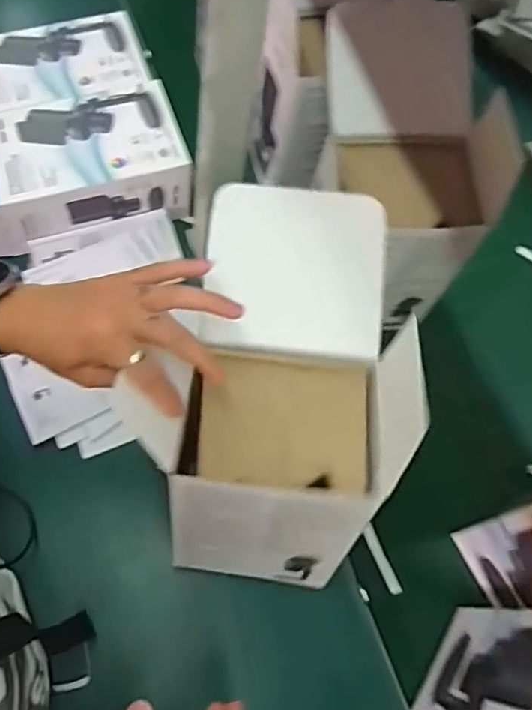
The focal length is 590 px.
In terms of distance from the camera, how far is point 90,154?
68.1 centimetres

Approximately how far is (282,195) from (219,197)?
0.179 feet

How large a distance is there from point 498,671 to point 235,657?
0.773 ft

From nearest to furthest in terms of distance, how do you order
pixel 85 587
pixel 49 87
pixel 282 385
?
pixel 282 385 < pixel 85 587 < pixel 49 87

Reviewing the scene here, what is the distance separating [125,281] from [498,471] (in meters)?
0.543

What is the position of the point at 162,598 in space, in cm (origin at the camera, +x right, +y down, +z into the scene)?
(-10.8, 24.3, 62.7)

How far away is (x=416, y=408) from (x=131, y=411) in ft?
1.169

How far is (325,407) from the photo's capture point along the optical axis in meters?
0.480

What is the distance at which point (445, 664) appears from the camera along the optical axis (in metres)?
0.622

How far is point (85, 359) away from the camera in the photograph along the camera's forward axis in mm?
387

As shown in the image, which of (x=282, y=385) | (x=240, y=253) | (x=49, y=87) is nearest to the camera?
(x=282, y=385)

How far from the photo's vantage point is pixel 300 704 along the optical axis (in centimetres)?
61.0

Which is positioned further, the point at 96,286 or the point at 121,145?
the point at 121,145

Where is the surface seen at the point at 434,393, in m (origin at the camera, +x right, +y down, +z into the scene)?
(0.218, 0.046, 0.820)

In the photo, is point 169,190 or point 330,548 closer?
point 330,548

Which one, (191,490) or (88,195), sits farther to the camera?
(88,195)

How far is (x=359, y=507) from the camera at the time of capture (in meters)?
0.440

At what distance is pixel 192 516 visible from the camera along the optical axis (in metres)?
0.474

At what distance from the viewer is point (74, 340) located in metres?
0.377

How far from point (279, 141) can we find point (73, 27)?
35.2cm

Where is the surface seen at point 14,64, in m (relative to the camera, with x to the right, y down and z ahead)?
(-0.342, -0.396, 0.725)

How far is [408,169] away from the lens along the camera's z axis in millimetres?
603

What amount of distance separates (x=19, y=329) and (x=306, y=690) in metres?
0.449
